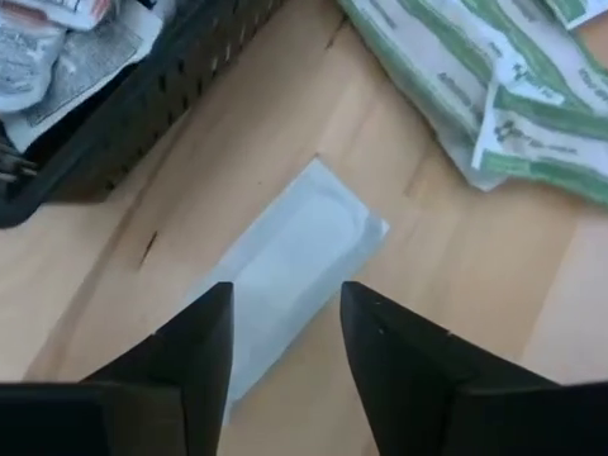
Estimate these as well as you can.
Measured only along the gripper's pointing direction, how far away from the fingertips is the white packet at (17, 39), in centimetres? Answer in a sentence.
To be level with the white packet at (17, 39), the gripper must still advance 4.8 centimetres.
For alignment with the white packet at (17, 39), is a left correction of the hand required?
Yes
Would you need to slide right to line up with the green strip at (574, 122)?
Yes
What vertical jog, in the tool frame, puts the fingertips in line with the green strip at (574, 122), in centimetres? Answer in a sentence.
In the gripper's frame, the vertical correction needed to align with the green strip at (574, 122) is 4.5 centimetres up.
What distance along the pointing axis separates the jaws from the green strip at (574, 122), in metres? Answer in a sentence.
Ignoring sideways offset, the green strip at (574, 122) is ahead of the fingertips along the gripper's pointing direction by 0.030 metres.
